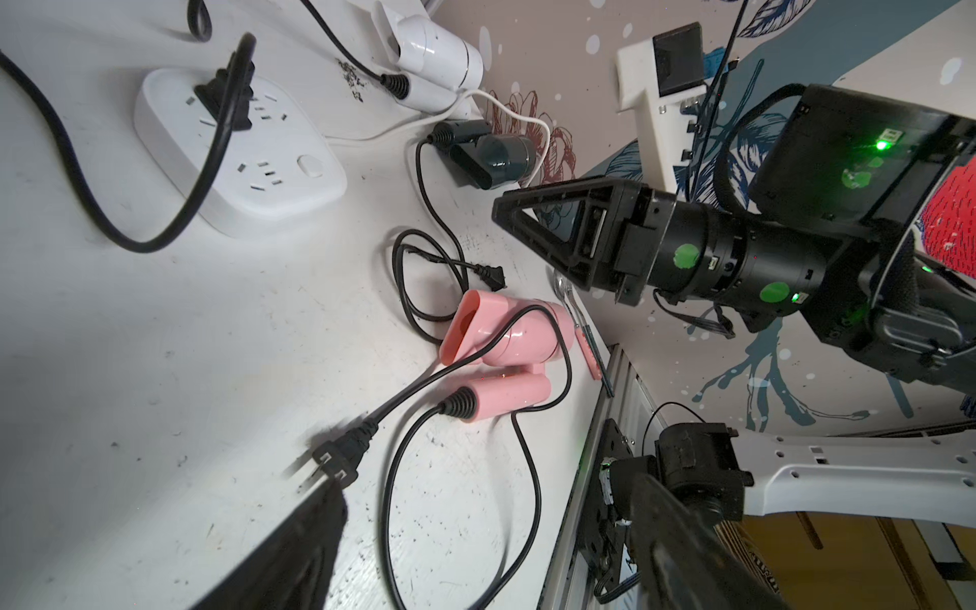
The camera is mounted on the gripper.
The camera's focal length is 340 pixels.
Is the black plug @ (340, 454) more than 75 millimeters distant from the gripper fingertips along a straight line?
yes

Which direction in the image, down or up, should the pink blow dryer @ (526, 348) be moved toward the black plug @ (340, 454)?
down

Which horizontal direction in the frame leads the power strip @ (279, 176) to the pink blow dryer @ (526, 348)?
right

To head to the power strip @ (279, 176), should the pink blow dryer @ (526, 348) move down or up in the image?
up

